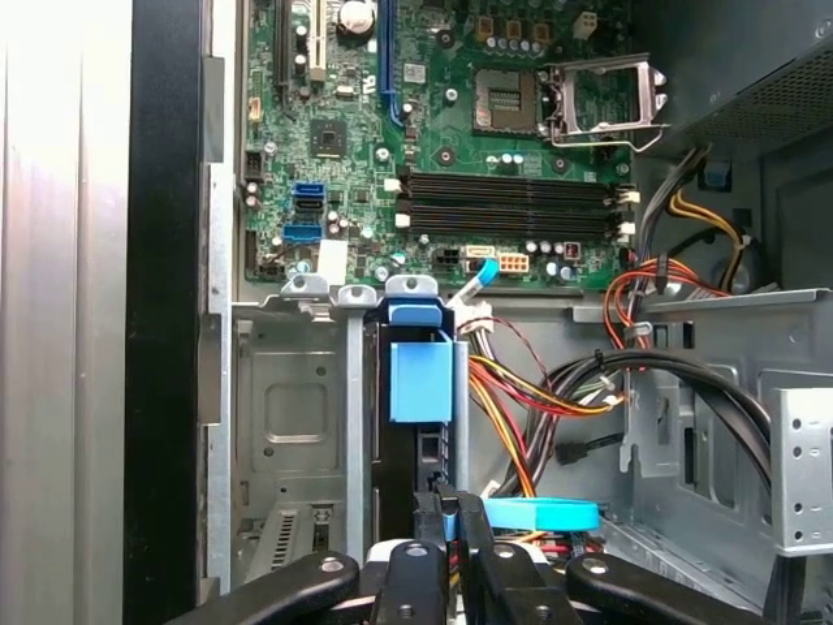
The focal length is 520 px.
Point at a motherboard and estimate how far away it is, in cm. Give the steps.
Pixel: (400, 156)
Endpoints: (246, 144), (617, 144)
Span in pixels = 617 - 246 = 371 px
Actual span ≈ 22.4 cm
Depth = focal length · actual span / span in pixels = 520 · 22.4 / 371 = 31.4 cm
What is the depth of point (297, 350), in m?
0.312
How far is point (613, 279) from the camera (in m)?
0.313
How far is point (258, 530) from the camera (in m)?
0.301
